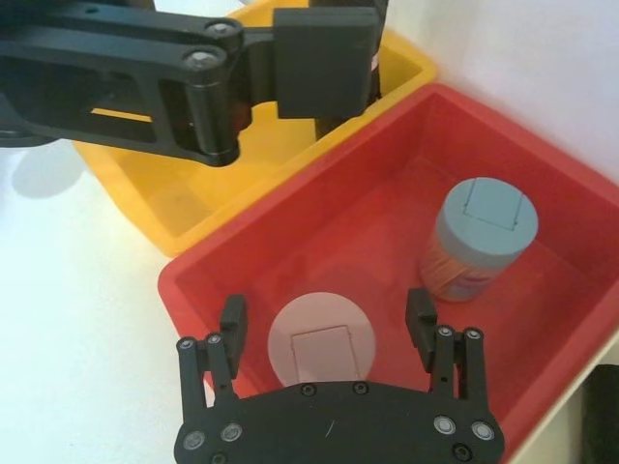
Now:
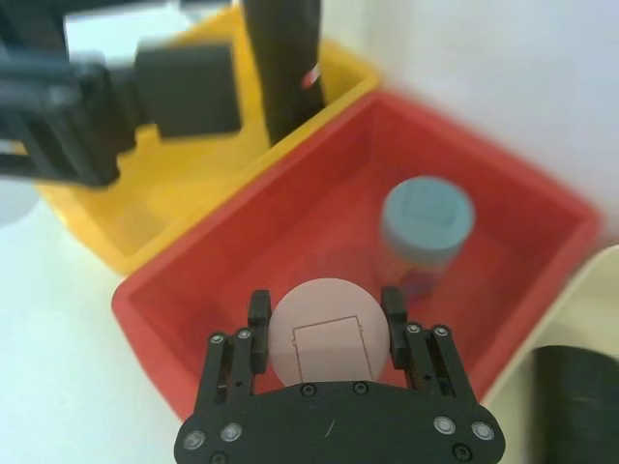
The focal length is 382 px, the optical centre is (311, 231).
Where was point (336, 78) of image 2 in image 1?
[391, 70]
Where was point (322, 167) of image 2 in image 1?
[372, 160]
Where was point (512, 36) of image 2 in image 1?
[597, 31]
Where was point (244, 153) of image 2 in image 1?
[287, 140]
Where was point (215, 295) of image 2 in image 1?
[254, 282]
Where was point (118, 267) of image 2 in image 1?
[165, 248]
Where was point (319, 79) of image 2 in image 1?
[377, 68]
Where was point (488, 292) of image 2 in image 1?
[537, 302]
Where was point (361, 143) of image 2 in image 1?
[412, 138]
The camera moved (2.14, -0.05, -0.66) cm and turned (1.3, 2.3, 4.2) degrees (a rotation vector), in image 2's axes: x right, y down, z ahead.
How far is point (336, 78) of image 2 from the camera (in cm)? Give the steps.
In image 1: (391, 70)
Lens distortion: small
Corrected for the turn = (391, 70) rotated by (-1.3, -2.3, -4.2) degrees = (363, 76)
Disparity in x = 363 - 336 = 27 px
Pixels from centre = 363 - 311 = 52 px
Depth = (focal length * move right - pixels from centre * move ahead) / disparity = (382 * 2.14 - 52 * (-0.66)) / 27 = (817.48 - (-34.32)) / 27 = 851.8 / 27 = 31.5 cm
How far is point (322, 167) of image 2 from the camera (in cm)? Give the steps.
In image 1: (372, 160)
Lens distortion: small
Corrected for the turn = (372, 160) rotated by (-1.3, -2.3, -4.2) degrees = (351, 166)
Disparity in x = 351 - 322 = 29 px
Pixels from centre = 351 - 311 = 40 px
Depth = (focal length * move right - pixels from centre * move ahead) / disparity = (382 * 2.14 - 40 * (-0.66)) / 29 = (817.48 - (-26.4)) / 29 = 843.88 / 29 = 29.1 cm
